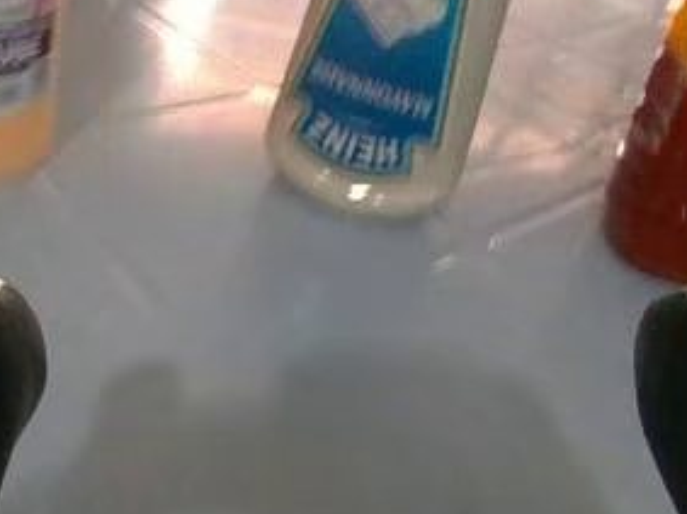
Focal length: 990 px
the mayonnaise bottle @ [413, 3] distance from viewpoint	10.5 in
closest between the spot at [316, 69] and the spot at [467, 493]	the spot at [467, 493]
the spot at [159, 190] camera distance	11.5 in
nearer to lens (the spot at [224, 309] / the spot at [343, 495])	the spot at [343, 495]
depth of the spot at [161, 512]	7.2 in
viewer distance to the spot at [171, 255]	10.4 in
